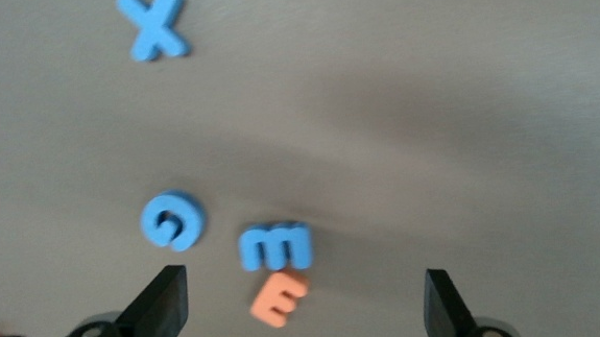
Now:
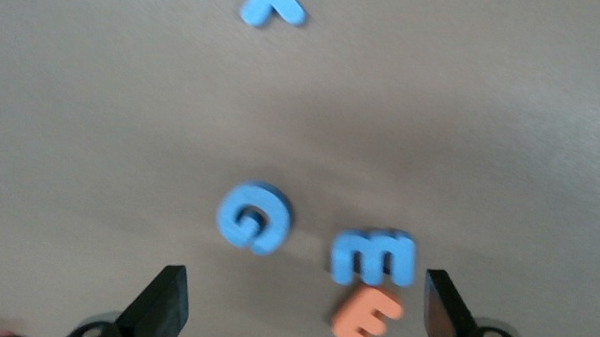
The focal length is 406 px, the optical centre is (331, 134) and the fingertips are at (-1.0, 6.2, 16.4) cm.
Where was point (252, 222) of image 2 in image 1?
[170, 225]
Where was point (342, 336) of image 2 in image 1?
[259, 315]
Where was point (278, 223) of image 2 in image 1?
[192, 224]
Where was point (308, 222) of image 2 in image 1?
[218, 221]
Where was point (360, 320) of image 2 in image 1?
[272, 301]
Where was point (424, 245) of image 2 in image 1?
[320, 232]
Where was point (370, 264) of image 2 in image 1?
[273, 252]
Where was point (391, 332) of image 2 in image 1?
[301, 308]
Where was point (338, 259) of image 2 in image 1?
[245, 250]
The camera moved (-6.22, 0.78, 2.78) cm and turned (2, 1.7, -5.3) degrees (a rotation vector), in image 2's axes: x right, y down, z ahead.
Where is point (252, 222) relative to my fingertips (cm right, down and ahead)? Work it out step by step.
Match in image 1: (170, 225)
Lens distortion: small
Without the rotation = (170, 225) rotated by (-2, -1.7, 5.3) degrees = (146, 225)
Parallax in x = 146 - 252 = -106 px
Pixels from centre = 146 - 331 = -185 px
Depth = (focal length · move right - pixels from centre · move ahead) / parallax = (406 · (-6.22) - (-185) · 2.78) / (-106) = (-2525.32 - (-514.3)) / (-106) = -2011.02 / (-106) = 19.0 cm
Right of the camera = (x - centre x) · depth / focal length = (252 - 331) · 19.0 / 406 = -3.7 cm
Down from the camera = (y - centre y) · depth / focal length = (222 - 134) · 19.0 / 406 = 4.1 cm
From the fingertips = (right, down, depth) - fingertips = (-3.7, 4.1, 19.0) - (-1.0, 6.2, 16.4) = (-2.7, -2.1, 2.6) cm
Between the fingers? no
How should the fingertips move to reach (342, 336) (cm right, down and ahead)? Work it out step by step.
Match in image 1: (259, 315)
Lens distortion: small
Without the rotation = (259, 315) rotated by (-2, -1.7, 5.3) degrees = (228, 325)
Parallax in x = 228 - 342 = -114 px
Pixels from centre = 228 - 331 = -103 px
Depth = (focal length · move right - pixels from centre · move ahead) / parallax = (406 · (-6.22) - (-103) · 2.78) / (-114) = (-2525.32 - (-286.34)) / (-114) = -2238.98 / (-114) = 19.6 cm
Right of the camera = (x - centre x) · depth / focal length = (342 - 331) · 19.6 / 406 = 0.5 cm
Down from the camera = (y - centre y) · depth / focal length = (336 - 134) · 19.6 / 406 = 9.8 cm
From the fingertips = (right, down, depth) - fingertips = (0.5, 9.8, 19.6) - (-1.0, 6.2, 16.4) = (1.5, 3.6, 3.2) cm
Between the fingers? no
